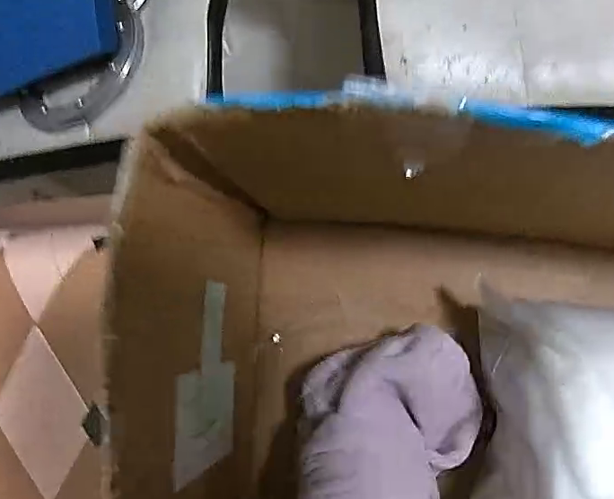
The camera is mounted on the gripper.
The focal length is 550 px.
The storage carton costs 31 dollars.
For this image, determine the depth of the open cardboard box near [185, 356].
The open cardboard box near [185, 356] sits 0.126 m from the camera.
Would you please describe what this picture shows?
An open cardboard box holds a crumpled lilac cloth and a whitish item, with a patterned surface and a blue object visible outside it.
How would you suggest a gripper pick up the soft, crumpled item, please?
Pinch a raised fold gently.
What's the as-the-crow-flies distance from the point at [516, 258] to the open cardboard box near [185, 356]?
Straight-line distance, the point at [516, 258] to the open cardboard box near [185, 356]: 0.115 m.
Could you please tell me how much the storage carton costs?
The storage carton costs 31 dollars.
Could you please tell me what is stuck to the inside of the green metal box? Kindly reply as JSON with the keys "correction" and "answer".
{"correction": "The box is brown cardboard, not green metal.", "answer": "Pieces of pale tape or paper are stuck to its inner side."}
